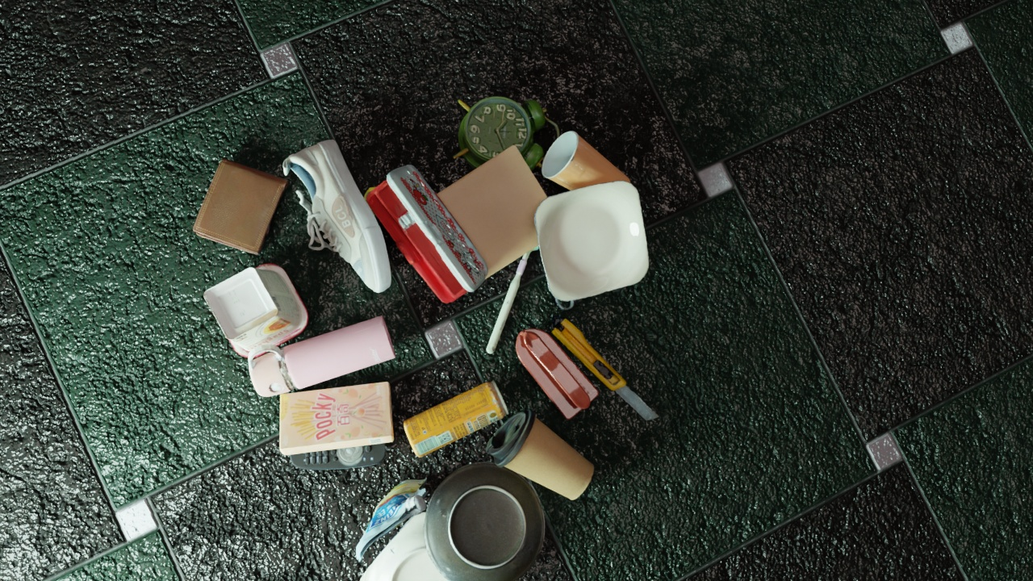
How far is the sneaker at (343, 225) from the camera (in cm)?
107.2
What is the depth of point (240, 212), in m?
1.080
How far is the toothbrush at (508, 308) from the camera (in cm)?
112.2
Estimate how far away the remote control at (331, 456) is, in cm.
106.9
